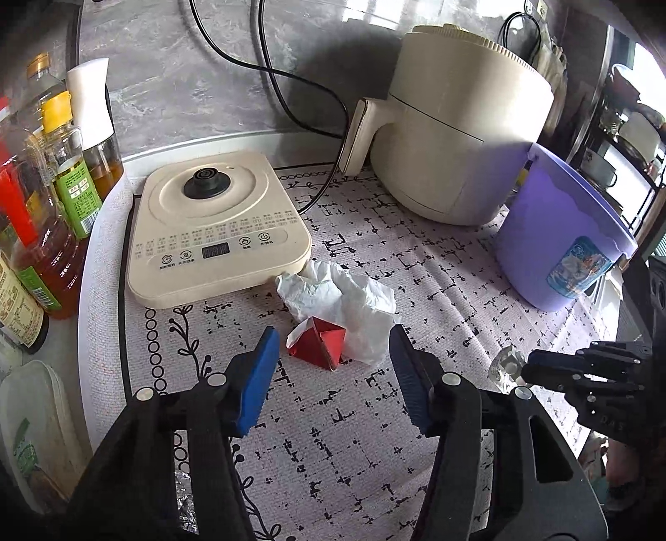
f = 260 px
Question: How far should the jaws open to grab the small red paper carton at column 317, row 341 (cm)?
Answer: About 3.7cm across.

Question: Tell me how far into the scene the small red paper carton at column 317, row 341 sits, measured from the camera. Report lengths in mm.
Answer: It's 170mm away.

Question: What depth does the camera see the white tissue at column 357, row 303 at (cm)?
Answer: 20.4cm or so.

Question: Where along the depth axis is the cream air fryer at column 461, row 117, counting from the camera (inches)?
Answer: Somewhere near 8.5in.

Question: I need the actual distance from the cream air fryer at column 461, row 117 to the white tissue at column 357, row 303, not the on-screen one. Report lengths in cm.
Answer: 22.3cm

